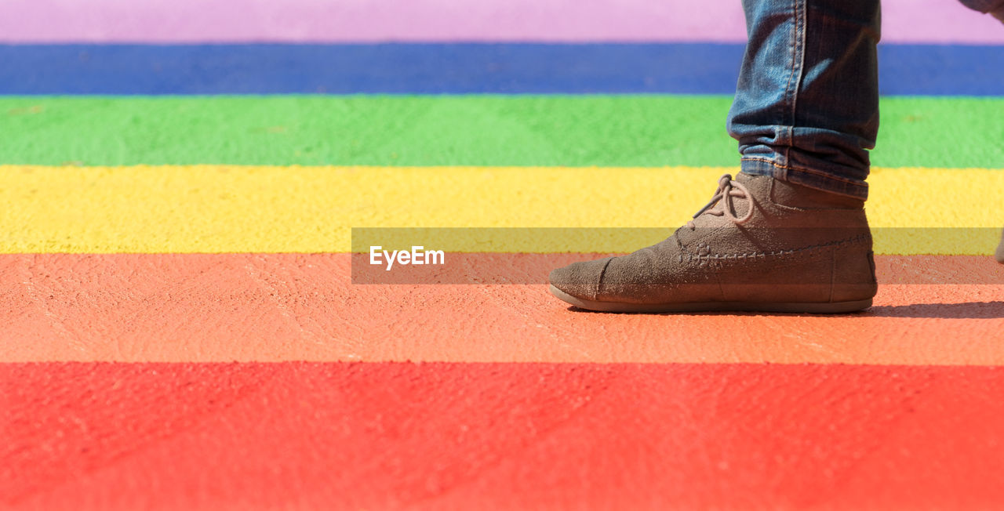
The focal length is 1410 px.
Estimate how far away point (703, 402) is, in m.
1.053
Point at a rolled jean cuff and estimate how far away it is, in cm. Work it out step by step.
Location: (805, 178)
Edges: (741, 163), (867, 192)
Span in pixels = sqrt((867 - 741)^2 + (192 - 163)^2) = 129 px
Real span: about 11.2 cm
Distance = focal length * real span / span in pixels = 1410 * 11.2 / 129 = 122.4 cm
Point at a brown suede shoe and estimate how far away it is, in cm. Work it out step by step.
Location: (740, 258)
Edges: (551, 288), (870, 237)
Span in pixels = sqrt((870 - 551)^2 + (288 - 237)^2) = 323 px
Real span: about 28.5 cm
Distance = focal length * real span / span in pixels = 1410 * 28.5 / 323 = 124.4 cm
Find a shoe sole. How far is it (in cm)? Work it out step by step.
Location: (716, 306)
Edges: (551, 290), (870, 306)
Span in pixels = sqrt((870 - 551)^2 + (306 - 290)^2) = 319 px
Real span: about 28.7 cm
Distance = focal length * real span / span in pixels = 1410 * 28.7 / 319 = 126.9 cm
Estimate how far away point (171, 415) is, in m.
1.044
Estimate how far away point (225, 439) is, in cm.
100.9
